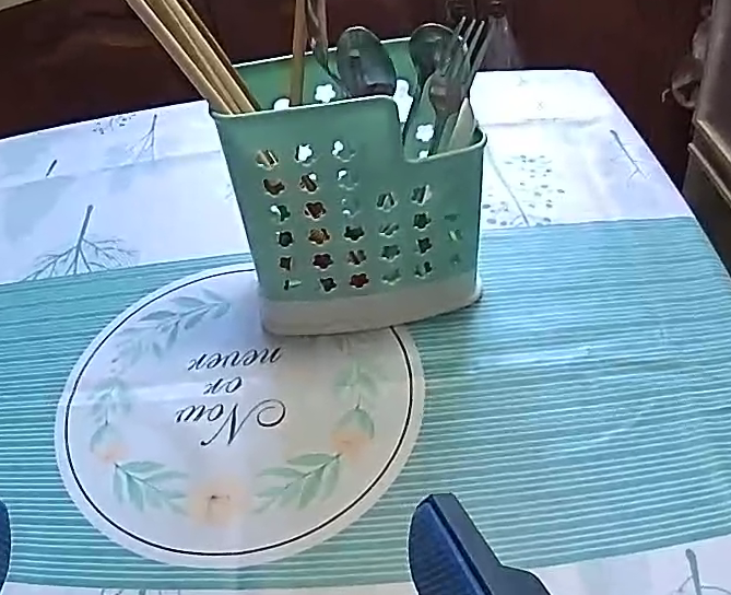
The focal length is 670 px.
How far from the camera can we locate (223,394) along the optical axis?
358 millimetres

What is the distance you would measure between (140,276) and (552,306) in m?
0.265

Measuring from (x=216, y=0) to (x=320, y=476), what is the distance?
767 millimetres

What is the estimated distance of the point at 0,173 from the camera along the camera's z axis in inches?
21.62

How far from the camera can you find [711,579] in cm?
26.6

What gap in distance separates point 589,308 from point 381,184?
14.9 cm

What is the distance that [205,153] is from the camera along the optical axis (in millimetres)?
531

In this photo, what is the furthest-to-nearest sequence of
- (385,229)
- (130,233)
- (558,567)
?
(130,233)
(385,229)
(558,567)

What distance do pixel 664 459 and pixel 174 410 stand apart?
262mm

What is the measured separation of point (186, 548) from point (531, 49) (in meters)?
0.967

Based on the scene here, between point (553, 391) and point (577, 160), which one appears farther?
point (577, 160)

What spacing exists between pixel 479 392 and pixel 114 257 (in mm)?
266

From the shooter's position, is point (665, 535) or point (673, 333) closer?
point (665, 535)

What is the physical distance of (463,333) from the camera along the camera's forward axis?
0.380m

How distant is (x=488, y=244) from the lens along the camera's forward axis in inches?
17.06

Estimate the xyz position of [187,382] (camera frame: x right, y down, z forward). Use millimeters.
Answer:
(-99, 47, 364)

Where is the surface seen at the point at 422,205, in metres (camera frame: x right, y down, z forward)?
(0.030, -0.047, 0.348)

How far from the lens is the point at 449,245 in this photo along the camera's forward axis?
367 millimetres

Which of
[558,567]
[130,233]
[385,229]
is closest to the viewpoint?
[558,567]

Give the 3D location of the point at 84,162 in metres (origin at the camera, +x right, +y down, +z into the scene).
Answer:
(-0.240, -0.121, 0.544)

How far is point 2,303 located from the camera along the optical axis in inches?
16.58

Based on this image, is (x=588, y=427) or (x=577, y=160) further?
(x=577, y=160)

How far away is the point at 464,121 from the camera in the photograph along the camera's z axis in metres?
0.356
